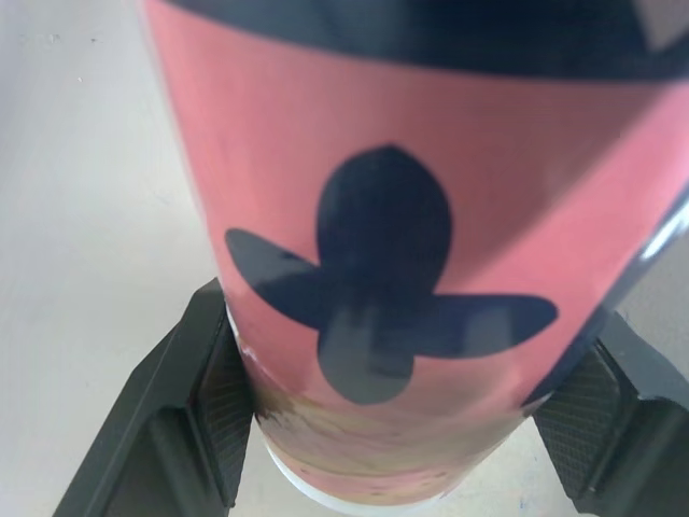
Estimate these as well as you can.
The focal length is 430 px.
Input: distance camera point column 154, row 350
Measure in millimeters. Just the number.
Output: 64
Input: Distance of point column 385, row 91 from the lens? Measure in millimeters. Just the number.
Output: 39
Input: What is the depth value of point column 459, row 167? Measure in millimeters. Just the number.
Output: 42
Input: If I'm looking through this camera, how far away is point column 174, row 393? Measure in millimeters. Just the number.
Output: 58
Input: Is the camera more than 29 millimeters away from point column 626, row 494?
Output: Yes
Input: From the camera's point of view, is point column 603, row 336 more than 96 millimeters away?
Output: No
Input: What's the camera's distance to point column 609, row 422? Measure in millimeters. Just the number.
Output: 62
